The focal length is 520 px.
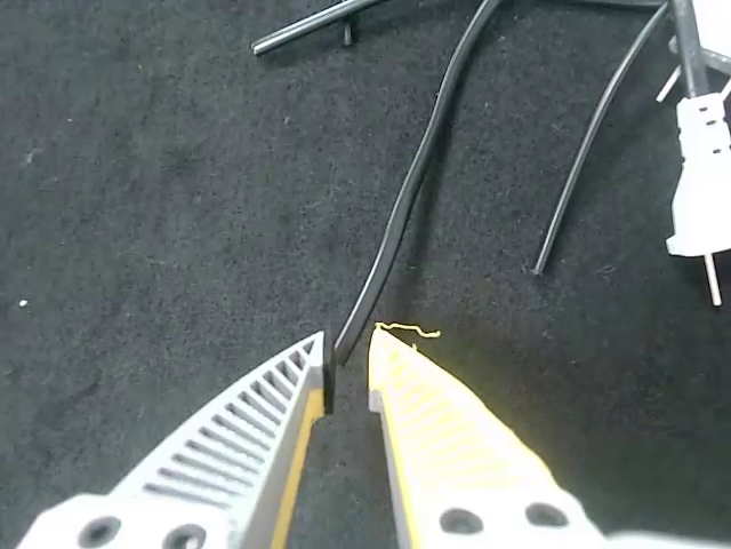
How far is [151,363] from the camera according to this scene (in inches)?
6.07

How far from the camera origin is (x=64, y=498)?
150 millimetres

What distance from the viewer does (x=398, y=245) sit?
5.97 inches

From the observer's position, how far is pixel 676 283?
0.459 feet

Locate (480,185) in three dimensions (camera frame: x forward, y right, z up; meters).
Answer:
(0.152, 0.037, 0.024)

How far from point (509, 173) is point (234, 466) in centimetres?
11.0

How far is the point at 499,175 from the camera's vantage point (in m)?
0.152

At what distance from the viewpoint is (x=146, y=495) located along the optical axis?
79 millimetres

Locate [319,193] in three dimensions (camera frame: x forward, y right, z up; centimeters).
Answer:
(15.8, -1.0, 2.2)

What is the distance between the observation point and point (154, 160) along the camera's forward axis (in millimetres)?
167

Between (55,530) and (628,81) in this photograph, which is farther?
(628,81)

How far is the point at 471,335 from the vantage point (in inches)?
5.66

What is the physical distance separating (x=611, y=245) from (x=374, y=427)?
82 millimetres

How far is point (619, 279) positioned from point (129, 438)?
0.145 metres

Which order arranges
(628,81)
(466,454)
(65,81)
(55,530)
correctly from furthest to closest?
(65,81)
(628,81)
(466,454)
(55,530)

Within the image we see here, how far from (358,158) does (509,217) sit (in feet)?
0.159

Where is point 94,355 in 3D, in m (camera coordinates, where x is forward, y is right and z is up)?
(0.157, -0.078, -0.026)

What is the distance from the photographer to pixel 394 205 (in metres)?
0.154

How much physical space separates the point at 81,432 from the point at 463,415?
0.115 meters

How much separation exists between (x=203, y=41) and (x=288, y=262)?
0.082 meters

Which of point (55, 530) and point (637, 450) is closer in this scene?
point (55, 530)

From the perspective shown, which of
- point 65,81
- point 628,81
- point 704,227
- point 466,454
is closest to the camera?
point 466,454
